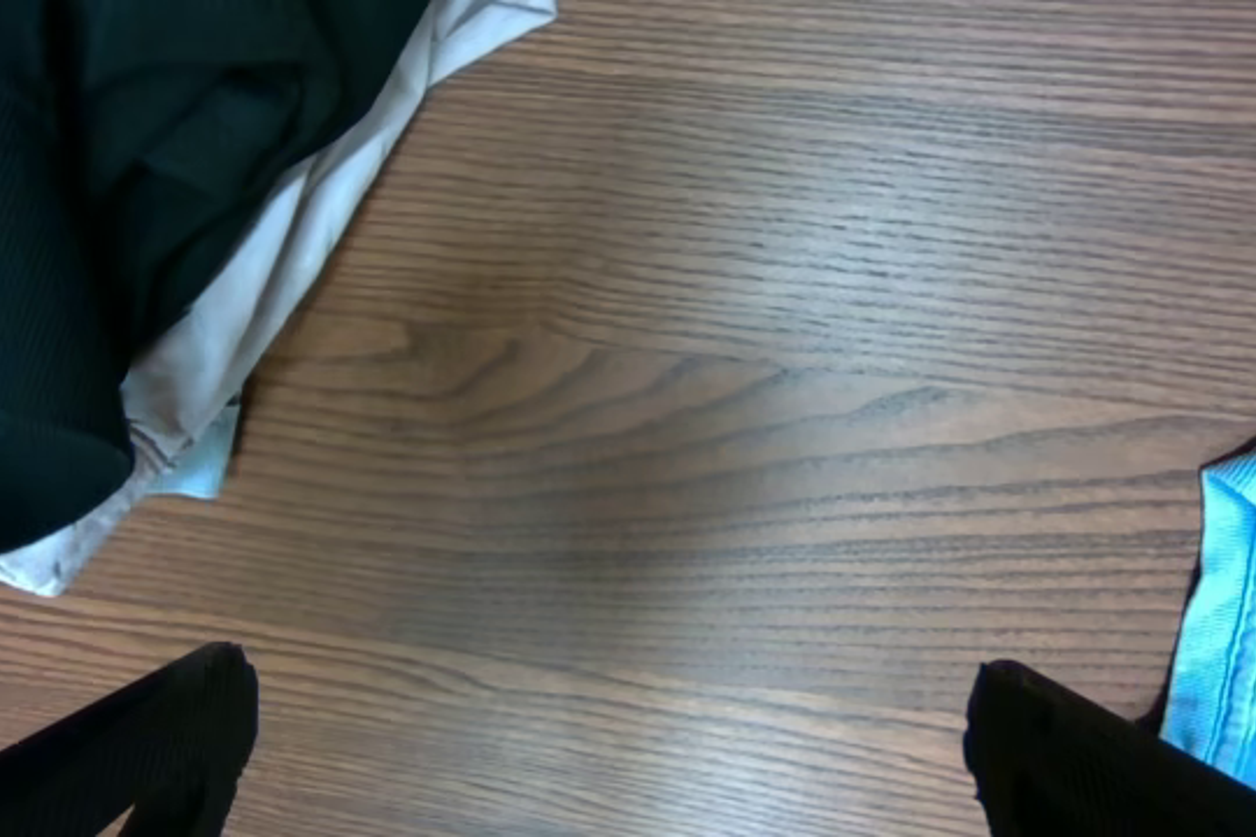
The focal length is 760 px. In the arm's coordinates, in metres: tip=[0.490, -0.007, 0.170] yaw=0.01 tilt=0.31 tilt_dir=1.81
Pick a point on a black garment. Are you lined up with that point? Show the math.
Black garment: at (94, 126)
Spot straight below the gripper: (649, 440)
Gap right in the picture ≈ -0.112 m
Gap up in the picture ≈ 0.082 m
Picture right, in the arm's axes = (cos(yaw), sin(yaw)) = (cos(0.01), sin(0.01)) = (1.000, 0.010)
Picture up, in the arm's axes = (-sin(yaw), cos(yaw)) = (-0.010, 1.000)
Move = gap right × picture right + gap up × picture up = -0.112 × (1.000, 0.010) + 0.082 × (-0.010, 1.000) = (-0.113, 0.081) m
Target = tip + move = (0.490, -0.007) + (-0.113, 0.081) = (0.377, 0.074) m
Distance to move = √((-0.113)² + 0.081²) = 0.139 m
Lined up (within 0.02 m)? 0.139 ≥ 0.02, so no
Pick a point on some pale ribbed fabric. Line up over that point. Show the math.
Pale ribbed fabric: at (182, 384)
Spot straight below the gripper: (649, 440)
Gap right in the picture ≈ -0.119 m
Gap up in the picture ≈ 0.026 m
Picture right, in the arm's axes = (cos(yaw), sin(yaw)) = (cos(0.01), sin(0.01)) = (1.000, 0.010)
Picture up, in the arm's axes = (-sin(yaw), cos(yaw)) = (-0.010, 1.000)
Move = gap right × picture right + gap up × picture up = -0.119 × (1.000, 0.010) + 0.026 × (-0.010, 1.000) = (-0.119, 0.025) m
Target = tip + move = (0.490, -0.007) + (-0.119, 0.025) = (0.371, 0.018) m
Distance to move = √((-0.119)² + 0.025²) = 0.122 m
Lined up before the move (within 0.02 m)? 0.122 ≥ 0.02, so no
